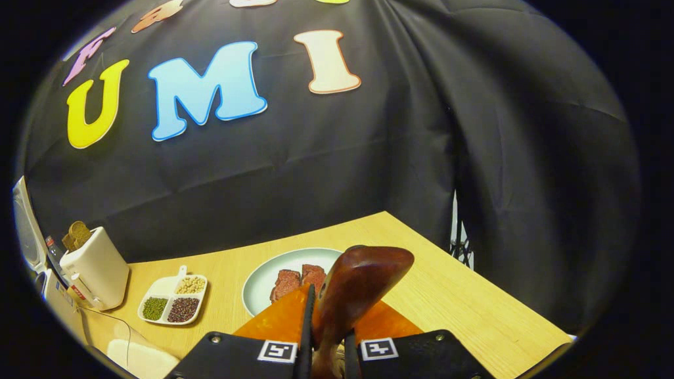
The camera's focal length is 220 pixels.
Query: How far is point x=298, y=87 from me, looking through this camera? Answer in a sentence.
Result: Point x=298, y=87 appears at a camera distance of 52.5 cm.
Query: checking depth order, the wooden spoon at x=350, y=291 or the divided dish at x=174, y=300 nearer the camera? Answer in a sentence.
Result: Between the wooden spoon at x=350, y=291 and the divided dish at x=174, y=300, the lens is nearest to the wooden spoon.
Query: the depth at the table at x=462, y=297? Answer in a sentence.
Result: Seen from the camera, the table at x=462, y=297 lies at a depth of 23.0 cm.
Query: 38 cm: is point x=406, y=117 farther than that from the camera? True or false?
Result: true
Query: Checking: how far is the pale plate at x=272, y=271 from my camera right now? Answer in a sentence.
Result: The range from the camera to the pale plate at x=272, y=271 is 33.8 cm.
